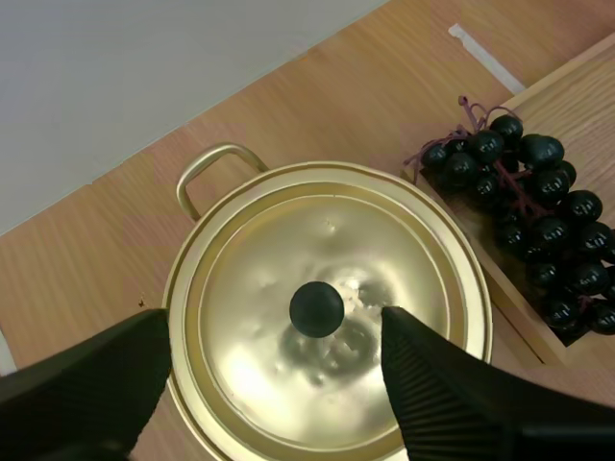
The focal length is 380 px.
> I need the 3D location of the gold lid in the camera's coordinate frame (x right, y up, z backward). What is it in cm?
-2.5, -8.1, -18.5
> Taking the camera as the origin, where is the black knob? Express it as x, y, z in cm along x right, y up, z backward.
0.1, -3.3, -16.6
